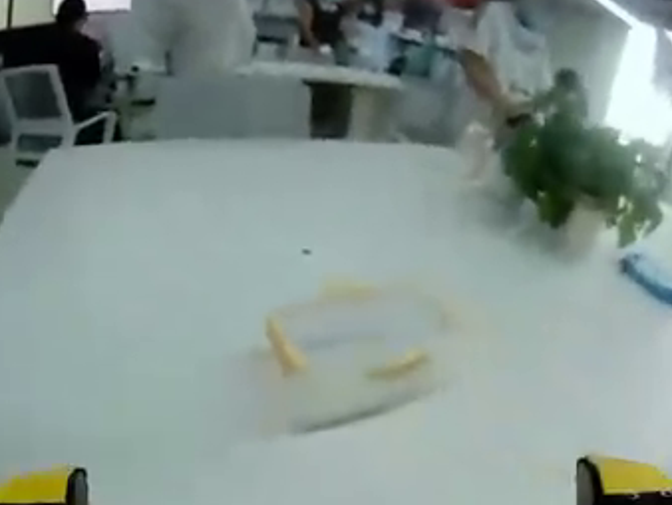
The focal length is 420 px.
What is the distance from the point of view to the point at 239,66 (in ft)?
7.769

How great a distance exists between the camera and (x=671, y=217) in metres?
1.383

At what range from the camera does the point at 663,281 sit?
70.8cm

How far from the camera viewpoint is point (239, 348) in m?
0.430

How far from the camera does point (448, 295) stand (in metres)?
0.584

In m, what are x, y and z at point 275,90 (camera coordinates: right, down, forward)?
(-0.172, -0.463, 1.134)

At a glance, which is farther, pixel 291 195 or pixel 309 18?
pixel 309 18

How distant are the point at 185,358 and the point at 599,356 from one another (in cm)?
54.3

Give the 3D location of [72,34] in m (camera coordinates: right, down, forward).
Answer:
(-1.392, -1.180, 1.701)

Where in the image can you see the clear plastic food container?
[350,354]

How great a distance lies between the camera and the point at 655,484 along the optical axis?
72 millimetres

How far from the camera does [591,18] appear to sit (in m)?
4.454

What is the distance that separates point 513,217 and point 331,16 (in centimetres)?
367.7

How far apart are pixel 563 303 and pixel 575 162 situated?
281mm

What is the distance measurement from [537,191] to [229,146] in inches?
29.45

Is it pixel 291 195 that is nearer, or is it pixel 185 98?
pixel 291 195

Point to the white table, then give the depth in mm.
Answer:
(164, 273), 525 mm

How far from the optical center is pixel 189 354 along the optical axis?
0.410 m

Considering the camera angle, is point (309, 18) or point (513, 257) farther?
point (309, 18)
